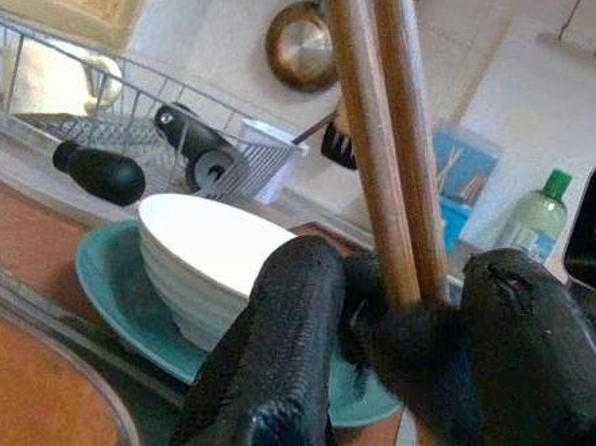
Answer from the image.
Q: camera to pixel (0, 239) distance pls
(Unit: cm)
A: 40.3 centimetres
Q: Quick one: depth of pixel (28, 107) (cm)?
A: 56.0 centimetres
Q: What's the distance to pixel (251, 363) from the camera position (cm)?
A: 6.6 centimetres
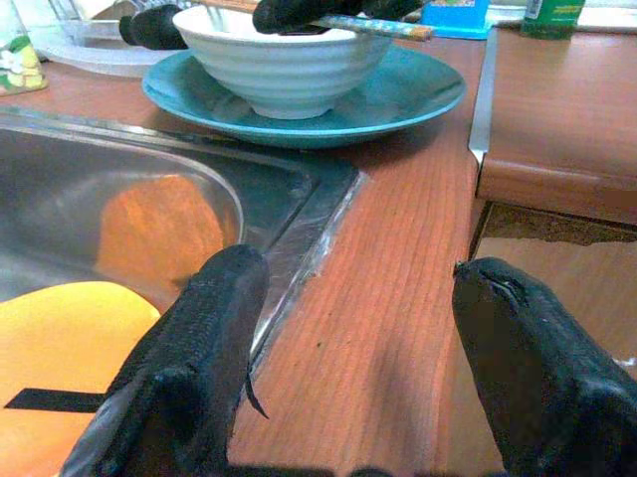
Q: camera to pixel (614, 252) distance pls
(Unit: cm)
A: 31.7 centimetres
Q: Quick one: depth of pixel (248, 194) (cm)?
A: 23.5 centimetres
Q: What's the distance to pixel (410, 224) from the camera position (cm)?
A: 21.8 centimetres
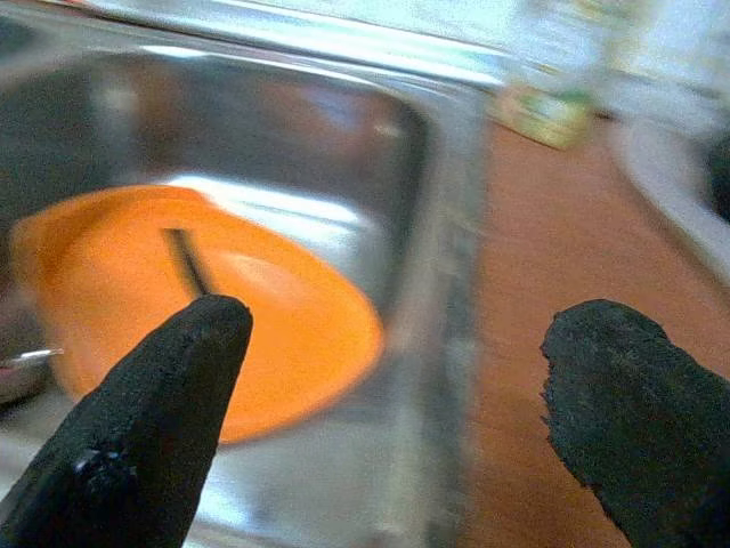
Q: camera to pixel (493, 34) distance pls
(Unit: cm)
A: 45.3 centimetres
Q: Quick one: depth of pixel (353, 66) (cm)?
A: 43.1 centimetres
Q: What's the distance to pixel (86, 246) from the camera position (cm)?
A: 35.8 centimetres
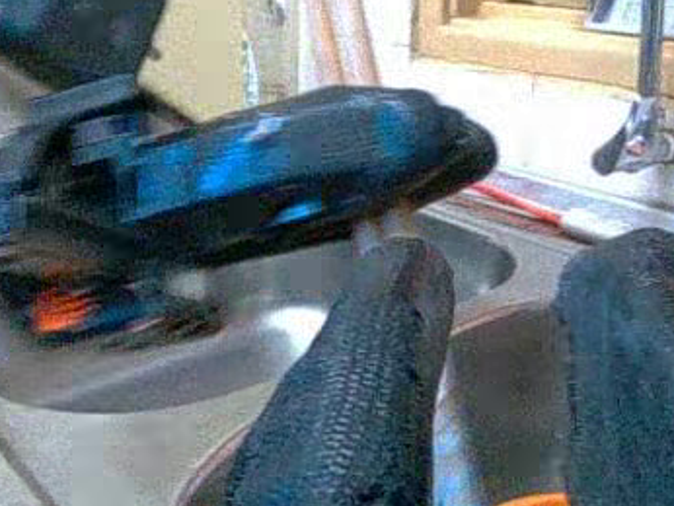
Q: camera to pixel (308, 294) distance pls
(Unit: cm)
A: 78.6 centimetres
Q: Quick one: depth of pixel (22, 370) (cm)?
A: 19.4 centimetres
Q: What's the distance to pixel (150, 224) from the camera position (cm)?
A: 18.3 centimetres
